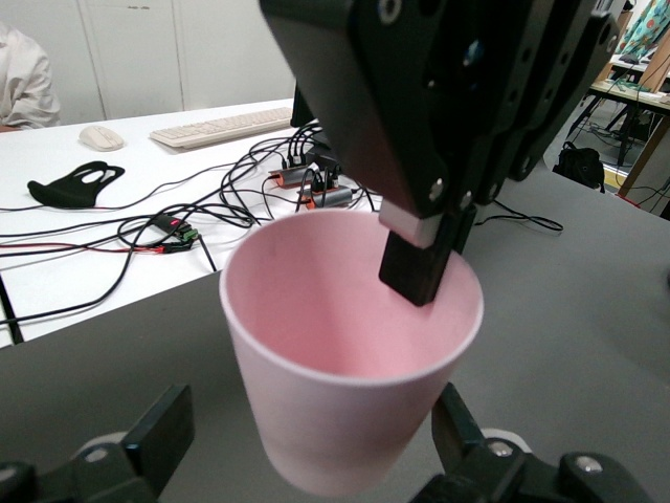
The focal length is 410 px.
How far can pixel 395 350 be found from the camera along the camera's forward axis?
0.18 m

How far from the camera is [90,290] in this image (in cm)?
54.8

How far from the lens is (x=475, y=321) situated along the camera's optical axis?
0.414 feet

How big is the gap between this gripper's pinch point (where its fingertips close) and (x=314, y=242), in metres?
0.07

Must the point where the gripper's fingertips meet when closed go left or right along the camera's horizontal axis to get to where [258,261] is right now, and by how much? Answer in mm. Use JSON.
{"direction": "left", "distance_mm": 21}

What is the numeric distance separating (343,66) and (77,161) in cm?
93.6

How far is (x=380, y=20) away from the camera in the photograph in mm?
78

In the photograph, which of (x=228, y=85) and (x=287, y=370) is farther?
(x=228, y=85)

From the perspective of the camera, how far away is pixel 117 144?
0.90 m

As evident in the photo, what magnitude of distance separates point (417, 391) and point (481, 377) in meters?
0.43

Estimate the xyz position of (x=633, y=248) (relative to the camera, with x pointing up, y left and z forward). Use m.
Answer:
(0.014, -0.587, 0.798)

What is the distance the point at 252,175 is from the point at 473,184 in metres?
0.79

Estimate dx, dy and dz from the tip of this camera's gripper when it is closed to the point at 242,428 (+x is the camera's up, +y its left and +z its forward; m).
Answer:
(-0.113, 0.088, 0.248)

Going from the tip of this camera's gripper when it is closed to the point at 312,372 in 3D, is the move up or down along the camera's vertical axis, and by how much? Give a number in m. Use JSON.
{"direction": "up", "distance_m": 0.031}

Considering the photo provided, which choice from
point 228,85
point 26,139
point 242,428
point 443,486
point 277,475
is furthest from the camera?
point 228,85

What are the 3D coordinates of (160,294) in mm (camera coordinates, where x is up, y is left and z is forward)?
(-53, 242, 552)

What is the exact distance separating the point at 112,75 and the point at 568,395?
2.15m

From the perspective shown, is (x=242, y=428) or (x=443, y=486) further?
(x=242, y=428)

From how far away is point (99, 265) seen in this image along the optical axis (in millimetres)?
590

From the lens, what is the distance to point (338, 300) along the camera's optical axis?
0.610 feet

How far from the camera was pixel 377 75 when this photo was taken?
85mm

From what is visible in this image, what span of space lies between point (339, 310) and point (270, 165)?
2.567 ft

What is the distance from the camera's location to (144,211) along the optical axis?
71.8cm

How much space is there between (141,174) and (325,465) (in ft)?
2.70

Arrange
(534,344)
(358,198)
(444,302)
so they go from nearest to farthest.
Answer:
1. (444,302)
2. (534,344)
3. (358,198)

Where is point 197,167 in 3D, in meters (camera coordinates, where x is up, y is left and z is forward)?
(0.193, 0.306, 0.877)

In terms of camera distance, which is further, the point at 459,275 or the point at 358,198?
the point at 358,198
